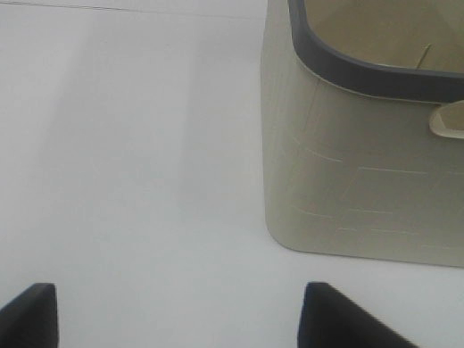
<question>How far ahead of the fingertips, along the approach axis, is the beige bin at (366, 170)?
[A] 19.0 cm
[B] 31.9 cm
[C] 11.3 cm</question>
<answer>A</answer>
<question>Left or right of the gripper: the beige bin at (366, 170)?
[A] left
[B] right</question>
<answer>B</answer>
